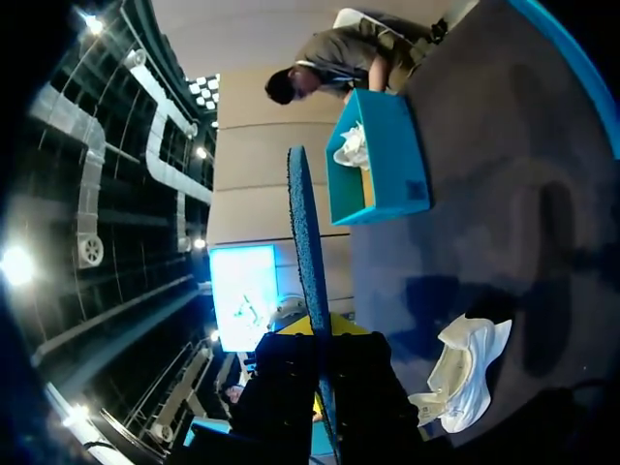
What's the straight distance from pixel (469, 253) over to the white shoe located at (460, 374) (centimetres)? 23.8
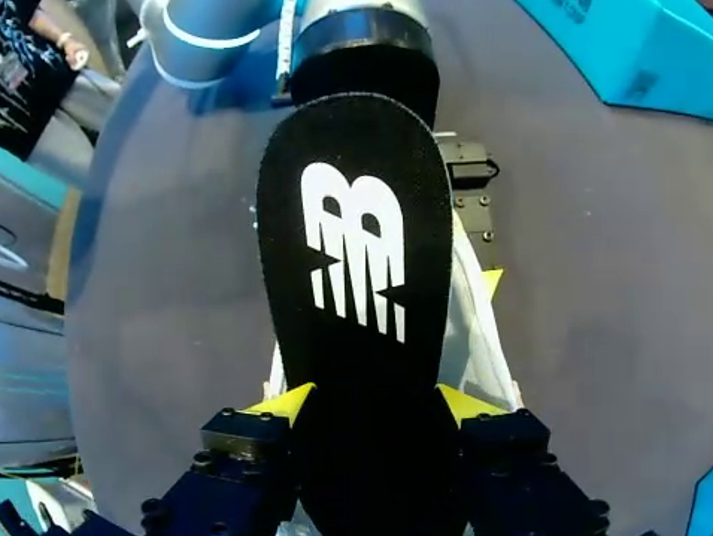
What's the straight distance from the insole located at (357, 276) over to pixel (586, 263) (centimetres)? 18.7
